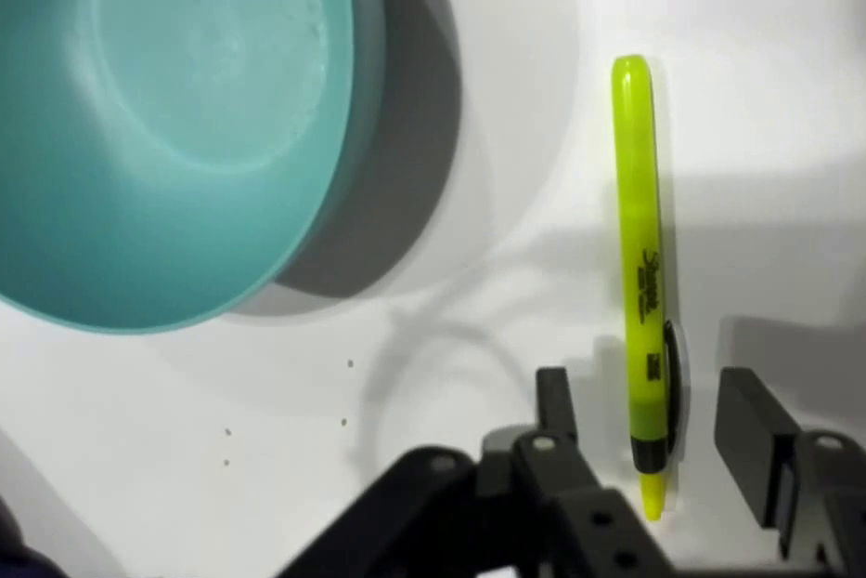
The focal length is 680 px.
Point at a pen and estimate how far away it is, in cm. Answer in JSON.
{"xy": [629, 71], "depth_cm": 20.1}
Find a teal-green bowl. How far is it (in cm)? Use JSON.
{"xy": [147, 126], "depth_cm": 24.4}
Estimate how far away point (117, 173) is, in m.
0.242
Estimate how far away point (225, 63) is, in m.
0.231
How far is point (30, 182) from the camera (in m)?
0.226
